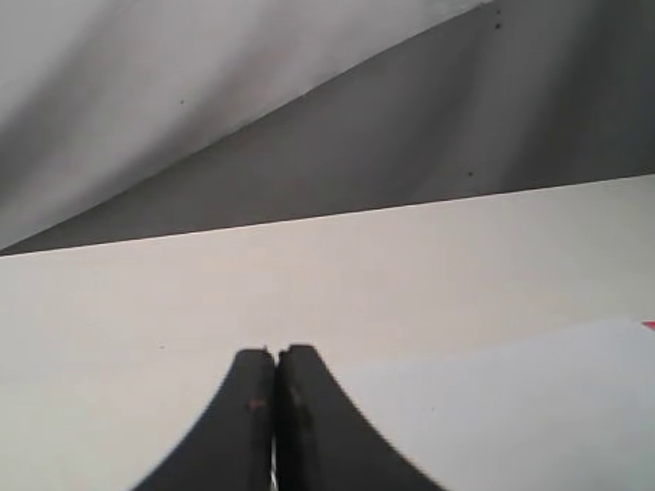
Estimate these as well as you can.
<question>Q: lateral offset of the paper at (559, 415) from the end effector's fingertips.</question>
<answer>7.1 inches right</answer>
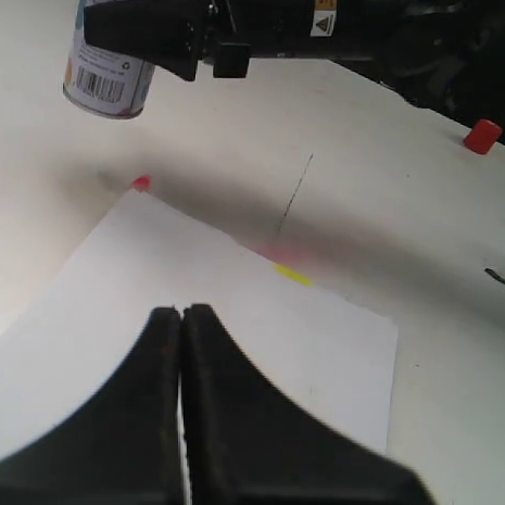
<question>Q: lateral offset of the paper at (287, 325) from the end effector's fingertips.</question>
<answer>3.0 inches right</answer>
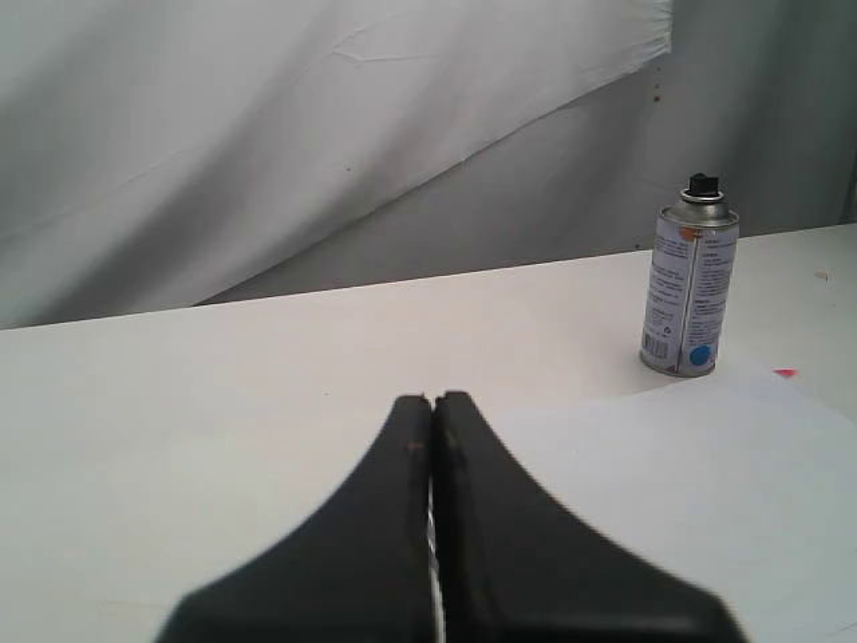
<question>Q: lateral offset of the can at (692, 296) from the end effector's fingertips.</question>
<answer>8.0 inches right</answer>
